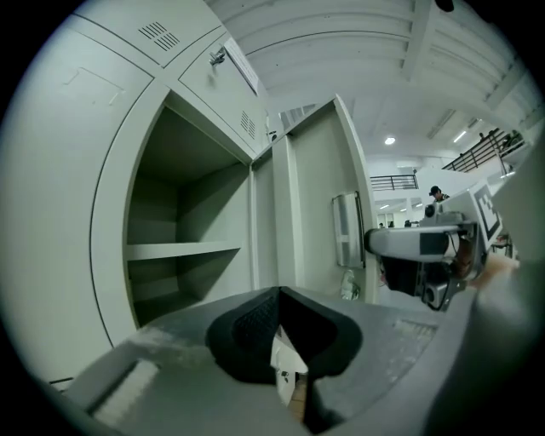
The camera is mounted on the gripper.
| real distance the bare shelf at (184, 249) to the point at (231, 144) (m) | 0.226 |
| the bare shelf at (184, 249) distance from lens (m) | 0.187 |
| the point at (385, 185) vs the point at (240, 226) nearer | point at (240, 226) |
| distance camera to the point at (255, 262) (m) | 0.295 |
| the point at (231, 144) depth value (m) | 0.242 |
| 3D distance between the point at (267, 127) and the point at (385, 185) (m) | 6.725 |
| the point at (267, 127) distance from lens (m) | 0.426 |
